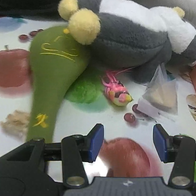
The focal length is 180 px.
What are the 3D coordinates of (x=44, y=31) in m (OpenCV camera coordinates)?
(-0.090, -0.105, 0.265)

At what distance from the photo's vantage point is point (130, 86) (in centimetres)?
31.1

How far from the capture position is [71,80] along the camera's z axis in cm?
24.6

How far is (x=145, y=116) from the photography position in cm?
28.0

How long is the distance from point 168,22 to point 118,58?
0.481ft

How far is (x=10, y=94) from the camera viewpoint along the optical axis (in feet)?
0.777

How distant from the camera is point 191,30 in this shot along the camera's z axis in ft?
1.027

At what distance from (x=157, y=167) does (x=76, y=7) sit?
0.953 feet

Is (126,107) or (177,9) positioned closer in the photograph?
(126,107)

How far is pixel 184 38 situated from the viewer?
303mm

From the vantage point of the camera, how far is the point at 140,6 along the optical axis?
0.287 m

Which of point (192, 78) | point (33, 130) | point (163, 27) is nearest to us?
point (33, 130)

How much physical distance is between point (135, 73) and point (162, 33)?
0.298 ft

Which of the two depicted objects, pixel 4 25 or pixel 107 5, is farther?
pixel 4 25

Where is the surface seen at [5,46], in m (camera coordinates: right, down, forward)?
(-0.172, -0.089, 0.285)

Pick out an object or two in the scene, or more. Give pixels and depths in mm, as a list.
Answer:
- grey plush penguin (136, 36): 243 mm

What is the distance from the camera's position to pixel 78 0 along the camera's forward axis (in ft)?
0.971

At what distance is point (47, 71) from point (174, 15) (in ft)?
0.878
